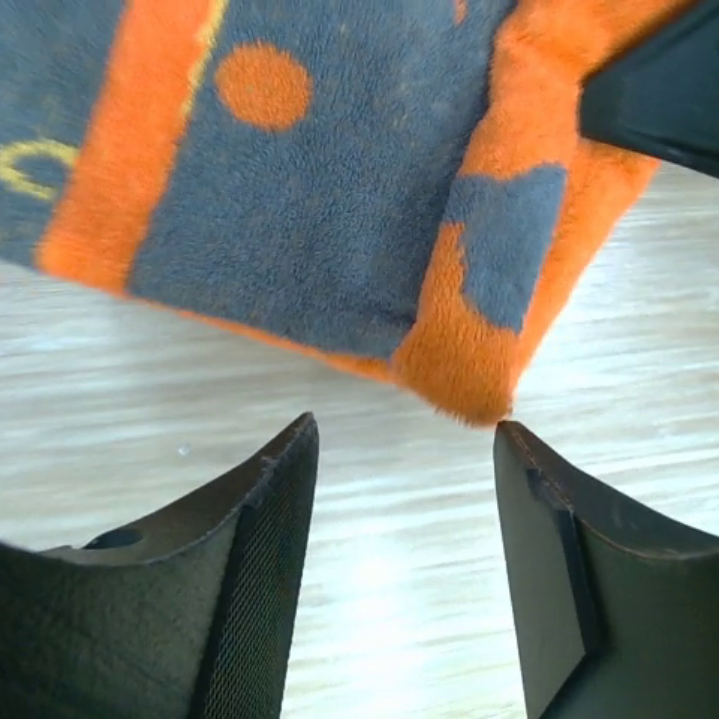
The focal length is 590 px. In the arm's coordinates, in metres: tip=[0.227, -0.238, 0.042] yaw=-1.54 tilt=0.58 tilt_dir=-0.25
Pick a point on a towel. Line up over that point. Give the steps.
Towel: pixel (360, 186)
Spot straight below the gripper: (393, 392)
Gap right in the picture ≈ -0.009 m
Gap up in the picture ≈ 0.060 m
Picture right, in the arm's axes = (cos(yaw), sin(yaw)) = (cos(-1.54), sin(-1.54)) = (0.031, -1.000)
Picture up, in the arm's axes = (-sin(yaw), cos(yaw)) = (1.000, 0.031)
Move = gap right × picture right + gap up × picture up = -0.009 × (0.031, -1.000) + 0.060 × (1.000, 0.031) = (0.060, 0.011) m
Target = tip + move = (0.227, -0.238) + (0.060, 0.011) = (0.287, -0.227) m
Distance to move = √(0.060² + 0.011²) = 0.061 m
Lined up already (within 0.02 m)? 0.061 ≥ 0.02, so no
